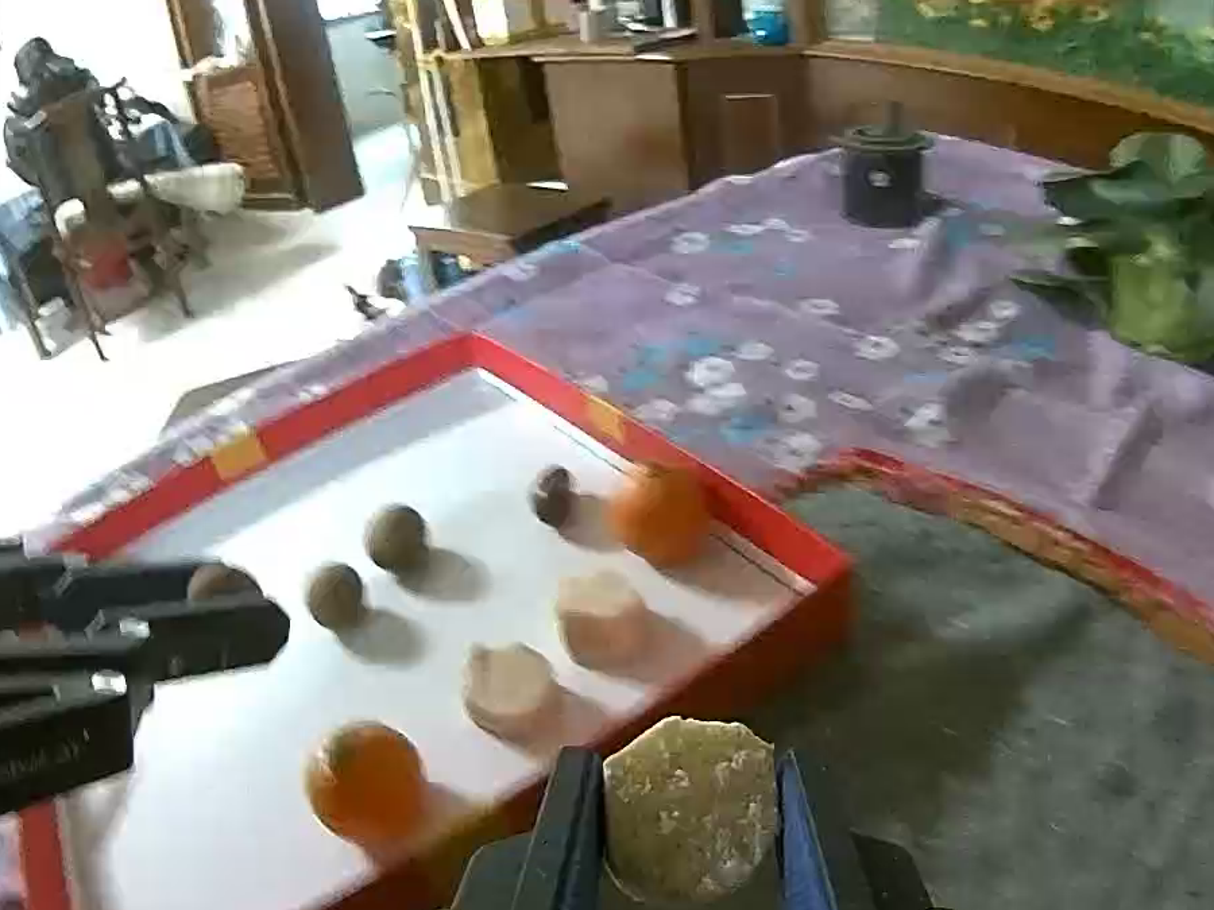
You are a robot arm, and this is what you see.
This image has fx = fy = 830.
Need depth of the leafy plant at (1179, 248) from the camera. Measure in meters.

0.332

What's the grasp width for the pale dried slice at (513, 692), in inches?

1.1

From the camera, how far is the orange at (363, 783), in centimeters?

20.1

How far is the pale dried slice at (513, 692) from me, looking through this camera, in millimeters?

232

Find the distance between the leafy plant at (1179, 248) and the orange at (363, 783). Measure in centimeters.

41.2

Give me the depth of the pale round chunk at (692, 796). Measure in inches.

4.4

